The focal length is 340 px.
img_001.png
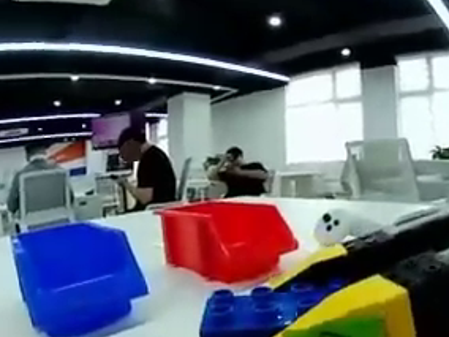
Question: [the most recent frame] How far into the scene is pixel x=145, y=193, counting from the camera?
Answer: Roughly 2.45 m.

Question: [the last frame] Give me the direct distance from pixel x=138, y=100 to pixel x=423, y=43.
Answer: The distance is about 5.11 m.

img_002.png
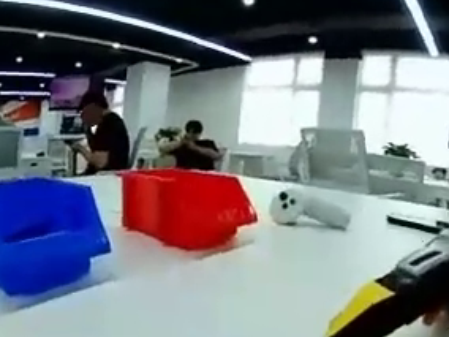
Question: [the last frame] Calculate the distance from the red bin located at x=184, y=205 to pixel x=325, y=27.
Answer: Best guess: 4.53 m.

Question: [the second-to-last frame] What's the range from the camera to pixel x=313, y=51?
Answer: About 4.59 m from the camera.

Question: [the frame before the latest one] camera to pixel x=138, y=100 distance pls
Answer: It's roughly 6.40 m from the lens.

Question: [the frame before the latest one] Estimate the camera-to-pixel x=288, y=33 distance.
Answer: Pixel x=288, y=33 sits about 4.36 m away.

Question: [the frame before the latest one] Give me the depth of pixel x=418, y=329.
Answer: Somewhere near 0.07 m.

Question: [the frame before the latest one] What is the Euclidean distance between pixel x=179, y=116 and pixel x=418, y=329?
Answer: roughly 6.31 m

